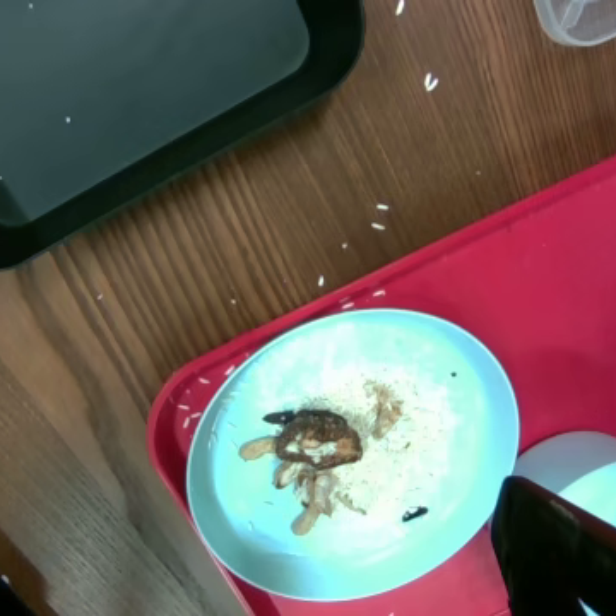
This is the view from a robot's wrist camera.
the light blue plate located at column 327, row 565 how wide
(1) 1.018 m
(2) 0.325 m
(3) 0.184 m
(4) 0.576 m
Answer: 3
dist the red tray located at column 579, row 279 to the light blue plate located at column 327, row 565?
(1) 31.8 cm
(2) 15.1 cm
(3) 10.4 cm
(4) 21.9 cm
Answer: 4
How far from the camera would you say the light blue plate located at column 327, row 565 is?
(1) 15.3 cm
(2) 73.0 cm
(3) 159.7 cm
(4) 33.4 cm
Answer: 4
